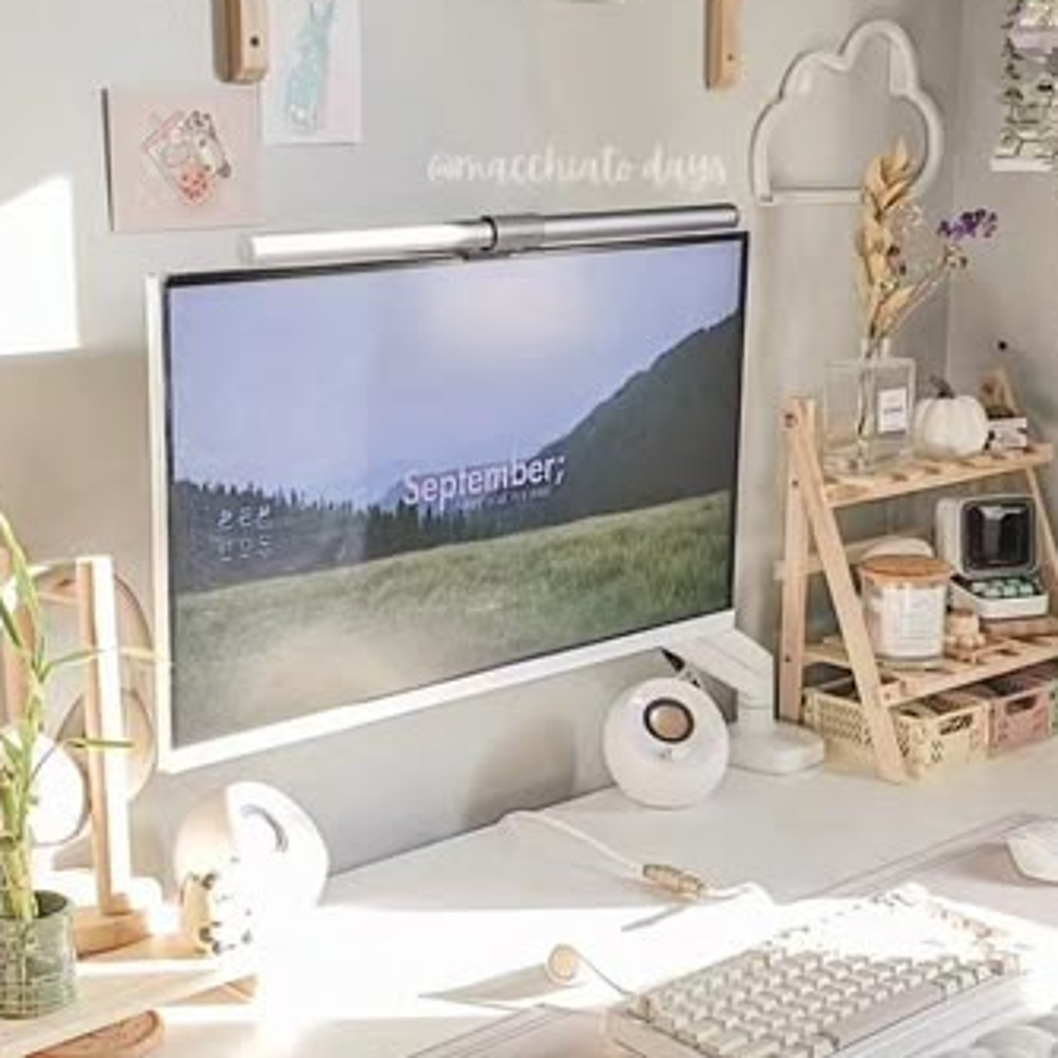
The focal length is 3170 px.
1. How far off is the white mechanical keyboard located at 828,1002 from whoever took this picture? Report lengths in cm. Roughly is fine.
217 centimeters
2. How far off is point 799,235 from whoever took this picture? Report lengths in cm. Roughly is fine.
290 centimeters
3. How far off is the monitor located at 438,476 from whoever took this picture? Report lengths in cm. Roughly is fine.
248 centimeters
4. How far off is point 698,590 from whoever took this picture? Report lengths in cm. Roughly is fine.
276 centimeters
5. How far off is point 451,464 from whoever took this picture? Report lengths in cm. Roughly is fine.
248 centimeters
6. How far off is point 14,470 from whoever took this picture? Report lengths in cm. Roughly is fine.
229 centimeters
